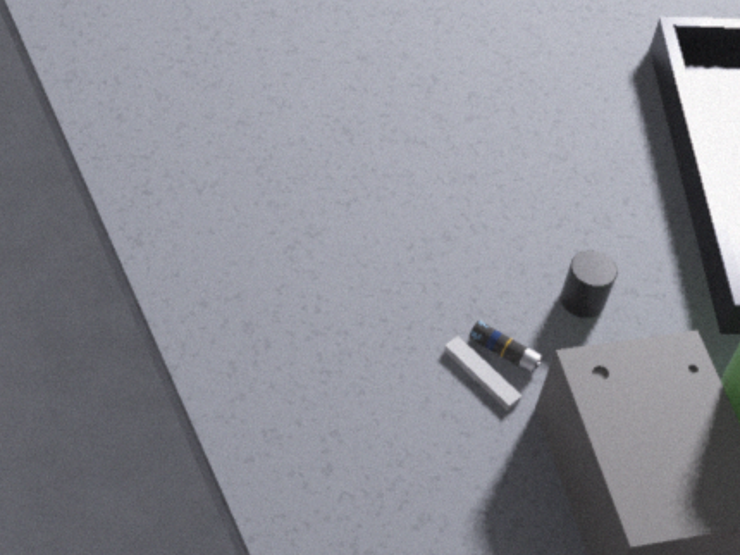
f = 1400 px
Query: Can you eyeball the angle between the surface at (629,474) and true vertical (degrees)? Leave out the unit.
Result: 90
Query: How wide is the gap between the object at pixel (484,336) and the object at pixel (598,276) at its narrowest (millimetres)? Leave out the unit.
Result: 51
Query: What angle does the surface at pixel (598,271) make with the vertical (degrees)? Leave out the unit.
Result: 90
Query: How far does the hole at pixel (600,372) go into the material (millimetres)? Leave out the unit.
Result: 3
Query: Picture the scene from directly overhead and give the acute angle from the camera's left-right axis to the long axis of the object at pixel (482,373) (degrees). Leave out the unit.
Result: 48
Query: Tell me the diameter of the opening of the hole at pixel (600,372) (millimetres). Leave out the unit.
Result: 11
